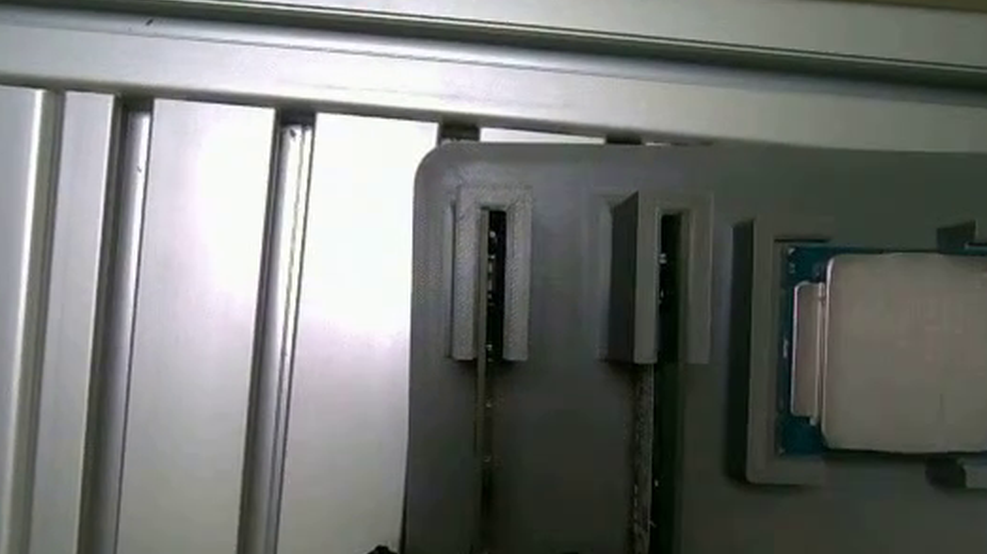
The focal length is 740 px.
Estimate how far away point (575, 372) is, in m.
0.17
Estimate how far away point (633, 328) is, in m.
0.15
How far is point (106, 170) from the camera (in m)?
0.18
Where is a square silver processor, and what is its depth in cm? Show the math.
Pixel: (899, 340)
Endpoints: (896, 453), (901, 253)
Apparent size = sqrt((901 - 896)^2 + (453 - 253)^2) = 200 px
Physical size ≈ 4.2 cm
Distance = focal length * physical size / apparent size = 740 * 4.2 / 200 = 15.5 cm
